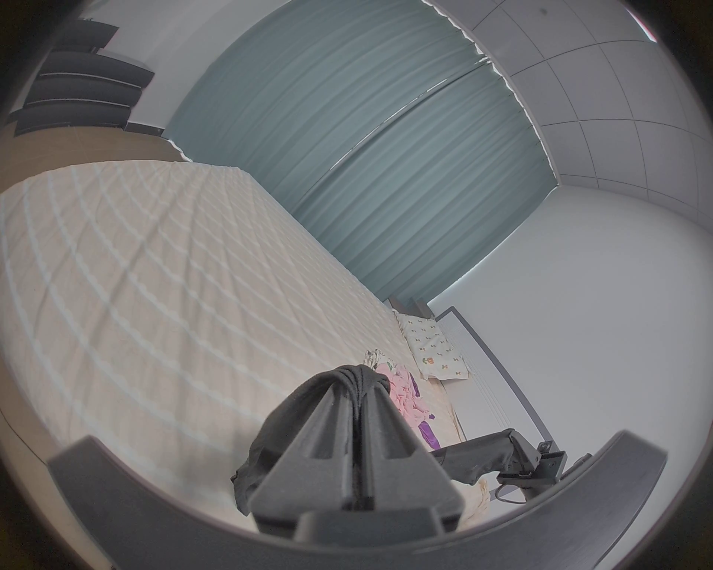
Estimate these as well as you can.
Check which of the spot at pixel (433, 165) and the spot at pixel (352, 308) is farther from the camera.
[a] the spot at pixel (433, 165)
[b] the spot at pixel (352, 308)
a

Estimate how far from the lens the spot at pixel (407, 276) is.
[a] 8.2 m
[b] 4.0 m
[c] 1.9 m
c

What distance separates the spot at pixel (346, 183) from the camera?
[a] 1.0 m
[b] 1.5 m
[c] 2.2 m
b

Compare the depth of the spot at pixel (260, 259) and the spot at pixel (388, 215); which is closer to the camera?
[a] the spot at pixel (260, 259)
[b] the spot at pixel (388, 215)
a

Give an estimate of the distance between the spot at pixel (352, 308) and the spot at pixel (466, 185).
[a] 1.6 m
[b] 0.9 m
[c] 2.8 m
a

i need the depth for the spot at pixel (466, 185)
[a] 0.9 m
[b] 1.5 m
b

